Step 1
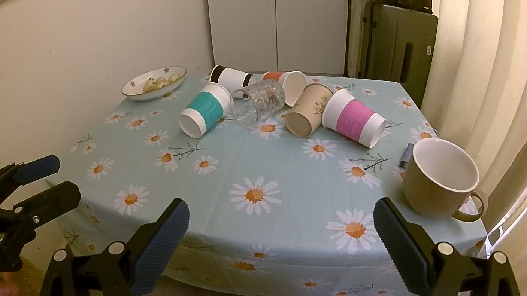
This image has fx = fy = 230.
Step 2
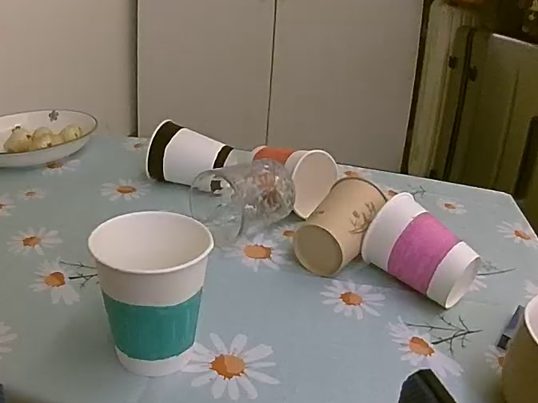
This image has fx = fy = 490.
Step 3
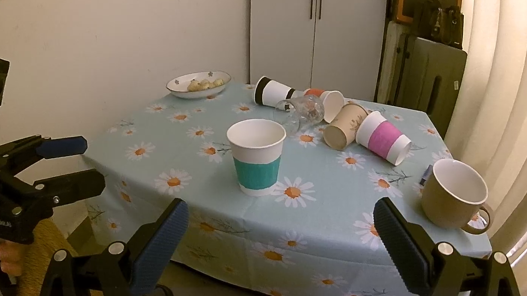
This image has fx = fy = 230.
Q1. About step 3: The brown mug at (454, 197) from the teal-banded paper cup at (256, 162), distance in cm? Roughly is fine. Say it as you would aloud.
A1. Twenty-six centimetres

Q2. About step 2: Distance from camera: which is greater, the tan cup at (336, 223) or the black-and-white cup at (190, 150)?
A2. The black-and-white cup

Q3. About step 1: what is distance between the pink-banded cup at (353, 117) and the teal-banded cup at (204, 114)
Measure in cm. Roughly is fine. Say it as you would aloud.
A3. Twenty-five centimetres

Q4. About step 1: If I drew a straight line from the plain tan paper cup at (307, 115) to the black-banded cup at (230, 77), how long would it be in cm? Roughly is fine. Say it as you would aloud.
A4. Twenty-two centimetres

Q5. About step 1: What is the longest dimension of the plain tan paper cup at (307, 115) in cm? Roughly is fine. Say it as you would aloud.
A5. Ten centimetres

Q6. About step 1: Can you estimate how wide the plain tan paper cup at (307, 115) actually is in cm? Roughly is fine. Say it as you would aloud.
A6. Five centimetres

